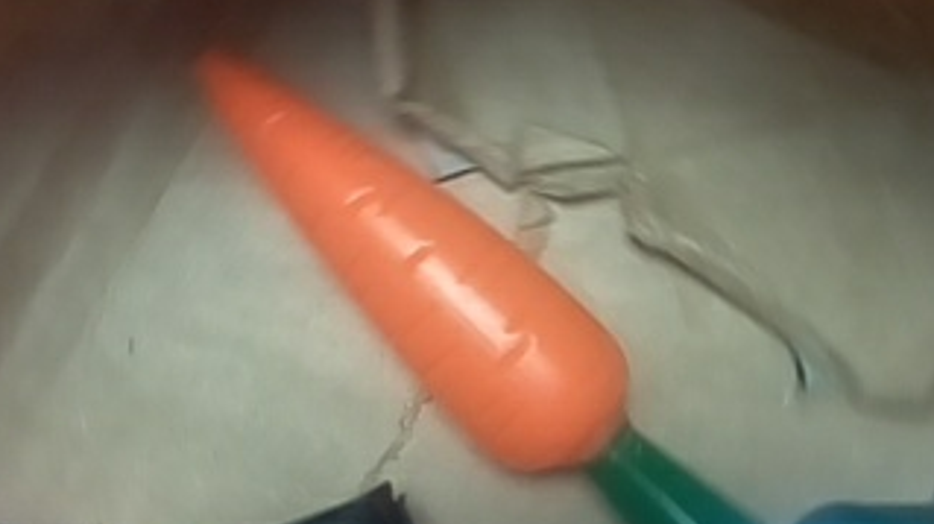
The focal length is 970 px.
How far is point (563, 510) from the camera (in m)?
0.174
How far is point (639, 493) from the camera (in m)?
0.168
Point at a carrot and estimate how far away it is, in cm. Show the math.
Position in the image: (505, 349)
Endpoints: (416, 375), (530, 261)
Size in pixels = sqrt((530 - 416)^2 + (375 - 261)^2) = 161 px
Real size: about 2.7 cm
Distance = focal length * real size / size in pixels = 970 * 2.7 / 161 = 16.3 cm
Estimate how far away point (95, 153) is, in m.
0.183
